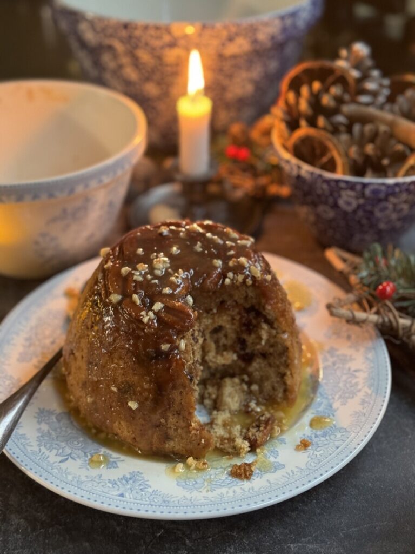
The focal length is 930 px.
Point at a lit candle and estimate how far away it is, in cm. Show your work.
Pixel: (194, 121)
Edges: (194, 176), (196, 50)
Apparent size = √((196 − 194)² + (176 − 50)²) = 126 px
True size ≈ 10.7 cm
Depth = focal length × true size ÷ apparent size = 930 × 10.7 ÷ 126 = 79.0 cm
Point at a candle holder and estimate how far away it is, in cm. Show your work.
Pixel: (198, 203)
Edges: (135, 198), (263, 207)
Apparent size = √((263 − 135)² + (207 − 198)²) = 128 px
True size ≈ 11.4 cm
Depth = focal length × true size ÷ apparent size = 930 × 11.4 ÷ 128 = 82.8 cm
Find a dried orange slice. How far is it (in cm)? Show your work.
Pixel: (319, 76)
Edges: (283, 77), (352, 77)
Apparent size = 352 − 283 = 69 px
True size ≈ 5.5 cm
Depth = focal length × true size ÷ apparent size = 930 × 5.5 ÷ 69 = 74.1 cm
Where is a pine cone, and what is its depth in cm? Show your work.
Pixel: (313, 100)
Edges: (278, 127), (349, 77)
Apparent size = √((349 − 278)² + (127 − 77)²) = 87 px
True size ≈ 6.9 cm
Depth = focal length × true size ÷ apparent size = 930 × 6.9 ÷ 87 = 73.8 cm
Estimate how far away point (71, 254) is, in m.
0.748
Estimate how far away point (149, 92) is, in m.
0.852
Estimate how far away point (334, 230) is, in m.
0.753
